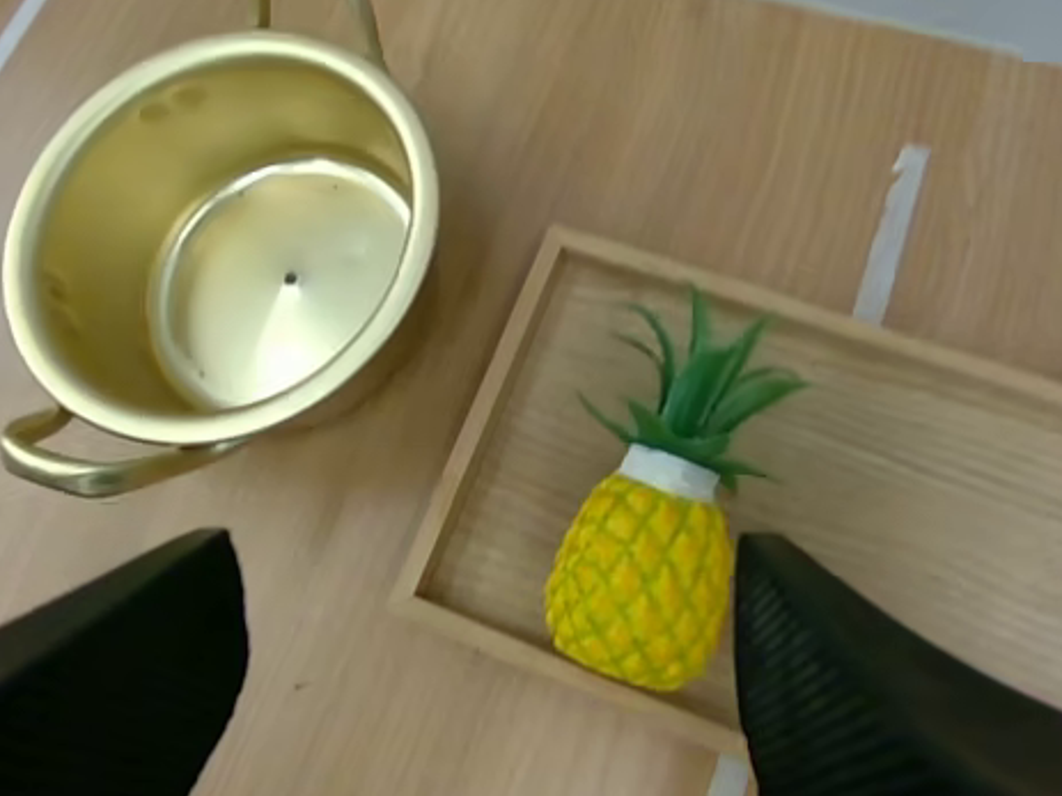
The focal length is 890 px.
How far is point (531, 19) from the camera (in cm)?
42.7
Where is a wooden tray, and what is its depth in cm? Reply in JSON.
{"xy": [1037, 524], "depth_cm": 31.8}
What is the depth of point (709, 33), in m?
0.41
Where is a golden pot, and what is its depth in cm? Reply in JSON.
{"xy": [223, 228], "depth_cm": 39.8}
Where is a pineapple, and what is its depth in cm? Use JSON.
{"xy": [645, 558], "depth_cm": 27.5}
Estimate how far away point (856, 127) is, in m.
0.39
